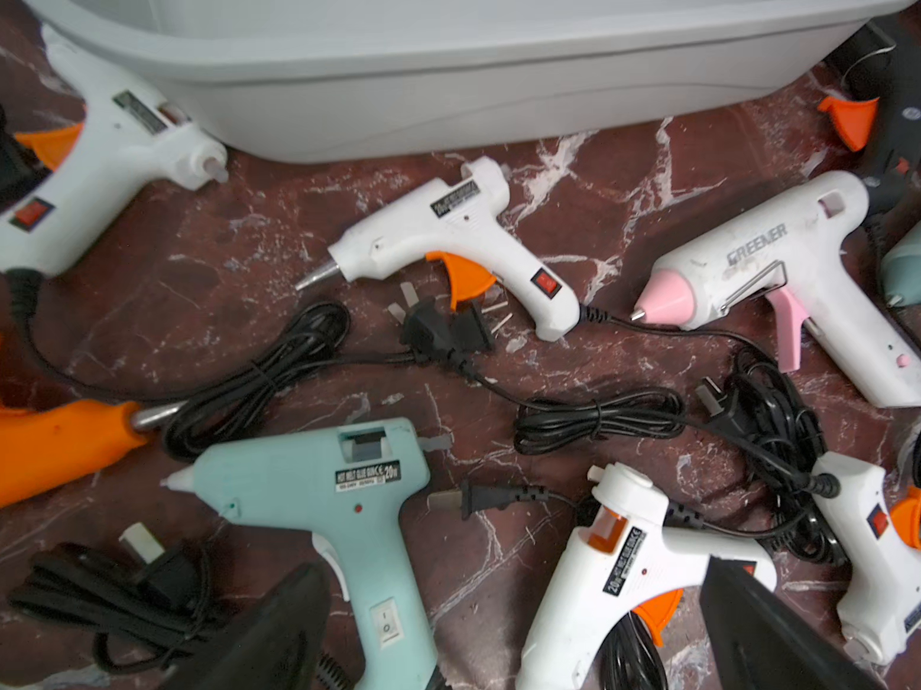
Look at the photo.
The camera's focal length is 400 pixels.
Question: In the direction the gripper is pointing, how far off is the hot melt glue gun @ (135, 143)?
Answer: 0.157 metres.

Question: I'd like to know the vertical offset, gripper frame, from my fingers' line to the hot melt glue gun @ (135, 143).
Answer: 0.086 metres up.

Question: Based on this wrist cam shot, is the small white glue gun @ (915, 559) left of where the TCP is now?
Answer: No.

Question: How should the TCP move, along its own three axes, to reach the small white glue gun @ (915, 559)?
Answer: 0.208 metres right, 0.095 metres down, 0.075 metres forward.

